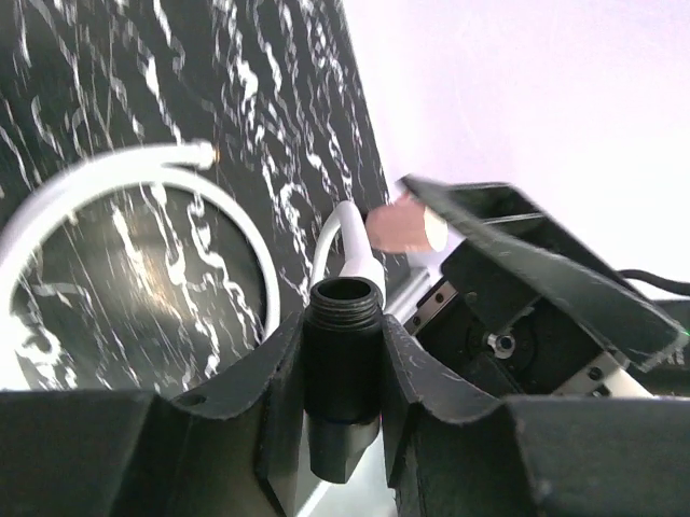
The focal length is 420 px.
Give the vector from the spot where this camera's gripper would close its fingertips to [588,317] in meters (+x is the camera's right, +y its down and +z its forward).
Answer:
(0.102, 0.004, 0.024)

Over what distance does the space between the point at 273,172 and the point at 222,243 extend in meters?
0.12

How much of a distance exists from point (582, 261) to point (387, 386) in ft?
0.44

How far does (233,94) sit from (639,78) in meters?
0.54

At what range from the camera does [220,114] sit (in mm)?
456

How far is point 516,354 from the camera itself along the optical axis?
0.22 metres

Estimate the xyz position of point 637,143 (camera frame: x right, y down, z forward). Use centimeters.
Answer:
(41.5, -16.9, 59.3)

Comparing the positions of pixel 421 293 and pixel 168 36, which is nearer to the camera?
pixel 168 36

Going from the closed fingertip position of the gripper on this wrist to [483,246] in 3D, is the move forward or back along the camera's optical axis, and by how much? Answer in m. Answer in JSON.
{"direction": "forward", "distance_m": 0.021}

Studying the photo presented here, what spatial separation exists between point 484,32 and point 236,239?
19.47 inches

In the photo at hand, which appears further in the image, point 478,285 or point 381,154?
point 381,154

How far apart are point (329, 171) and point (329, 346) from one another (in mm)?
516

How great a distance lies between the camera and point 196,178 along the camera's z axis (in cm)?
41.1

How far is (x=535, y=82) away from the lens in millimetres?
627

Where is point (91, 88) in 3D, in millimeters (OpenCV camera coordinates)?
(-214, -145, 348)

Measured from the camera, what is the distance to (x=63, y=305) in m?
0.32

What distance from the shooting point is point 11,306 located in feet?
0.97

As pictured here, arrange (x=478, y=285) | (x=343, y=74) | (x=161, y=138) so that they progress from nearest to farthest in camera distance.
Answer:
(x=478, y=285)
(x=161, y=138)
(x=343, y=74)

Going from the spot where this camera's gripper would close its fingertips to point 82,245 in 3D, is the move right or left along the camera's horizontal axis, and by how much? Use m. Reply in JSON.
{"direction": "left", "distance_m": 0.211}

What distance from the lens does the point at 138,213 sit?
37.6 cm

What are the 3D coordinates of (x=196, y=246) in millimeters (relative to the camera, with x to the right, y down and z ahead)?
(-151, -17, 424)

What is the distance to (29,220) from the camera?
0.29m

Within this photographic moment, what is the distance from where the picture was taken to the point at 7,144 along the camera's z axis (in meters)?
0.30

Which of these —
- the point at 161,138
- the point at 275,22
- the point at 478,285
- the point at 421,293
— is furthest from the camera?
the point at 421,293

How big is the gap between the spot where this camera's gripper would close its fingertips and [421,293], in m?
0.71

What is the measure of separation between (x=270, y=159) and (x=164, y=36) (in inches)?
6.58

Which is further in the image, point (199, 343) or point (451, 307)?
point (199, 343)
